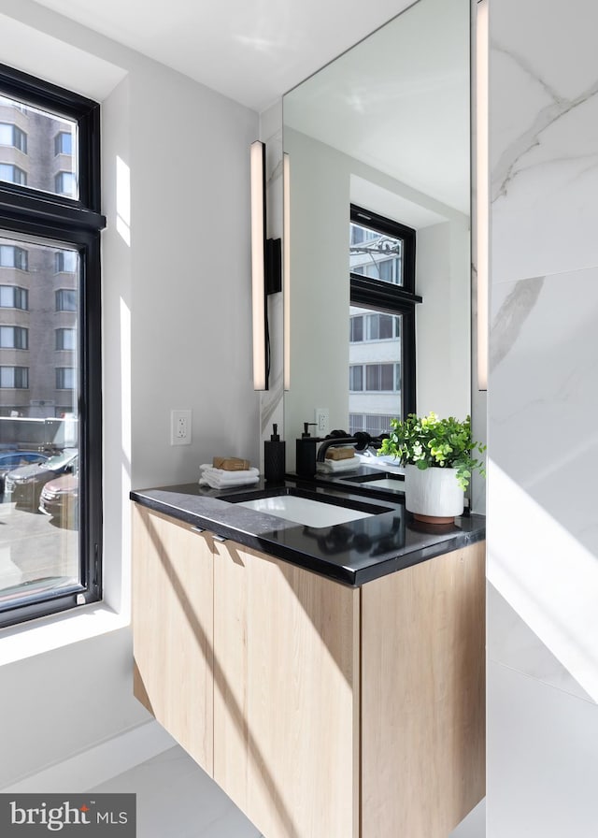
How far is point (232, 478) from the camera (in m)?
1.822
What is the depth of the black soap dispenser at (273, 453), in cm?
196.1
